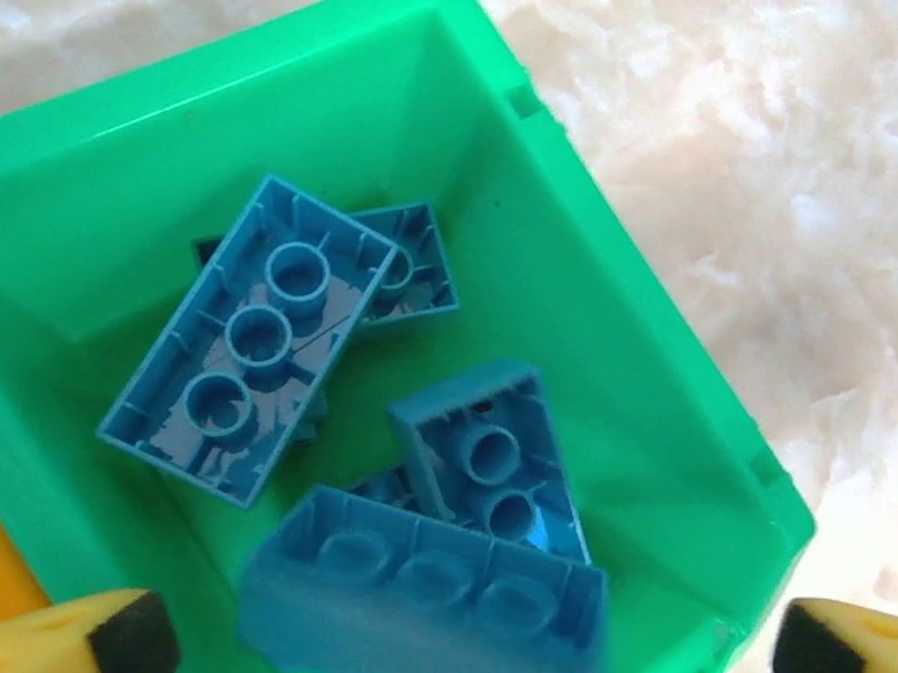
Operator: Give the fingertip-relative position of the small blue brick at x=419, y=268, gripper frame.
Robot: Left: 1.4 cm, then up: 2.6 cm, then forward: 10.5 cm.
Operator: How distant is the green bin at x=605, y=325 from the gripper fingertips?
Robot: About 7.2 cm.
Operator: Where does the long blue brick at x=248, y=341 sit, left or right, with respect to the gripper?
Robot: Left.
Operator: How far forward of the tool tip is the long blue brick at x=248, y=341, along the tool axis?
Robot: About 5.4 cm.
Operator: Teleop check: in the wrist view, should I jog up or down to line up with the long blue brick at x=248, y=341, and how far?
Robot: Up: 2.4 cm.
